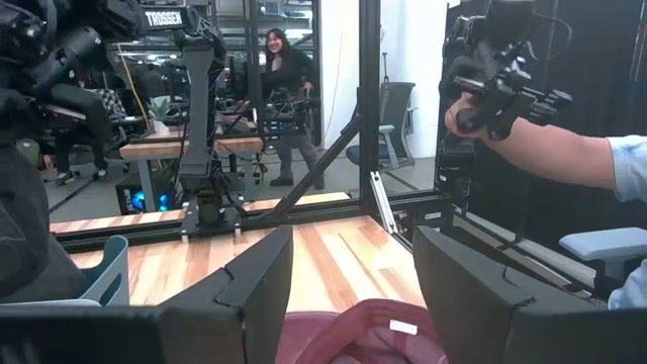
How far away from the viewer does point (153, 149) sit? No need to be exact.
1.8m
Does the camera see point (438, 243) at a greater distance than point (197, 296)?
Yes
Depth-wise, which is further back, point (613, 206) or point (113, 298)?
Point (613, 206)
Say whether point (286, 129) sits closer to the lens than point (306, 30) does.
Yes
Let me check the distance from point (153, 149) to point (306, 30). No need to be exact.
2.9m
